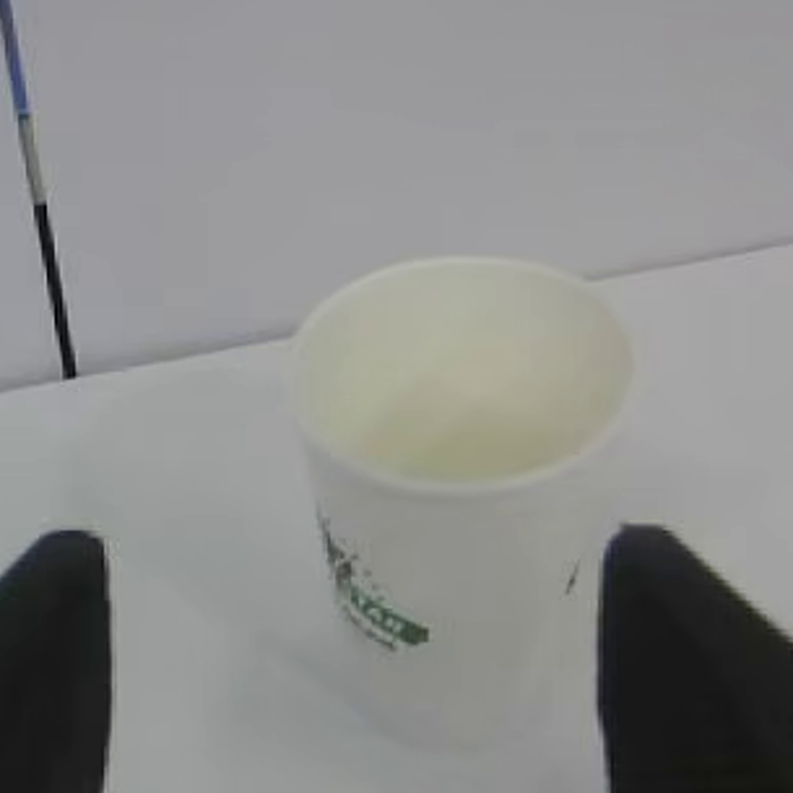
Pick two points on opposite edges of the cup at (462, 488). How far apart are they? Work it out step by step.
True span ≈ 13.3 cm
Edges: (462, 258), (462, 744)
Apparent span = 744 - 258 = 486 px
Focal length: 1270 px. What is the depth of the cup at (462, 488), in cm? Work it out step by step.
Distance from the camera = focal length · true span / apparent span = 1270 · 13.3 / 486 = 34.8 cm
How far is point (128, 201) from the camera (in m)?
0.454
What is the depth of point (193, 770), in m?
0.353
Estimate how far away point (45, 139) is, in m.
0.432
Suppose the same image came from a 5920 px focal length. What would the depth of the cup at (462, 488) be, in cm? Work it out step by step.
Distance from the camera = focal length · true span / apparent span = 5920 · 13.3 / 486 = 162.0 cm
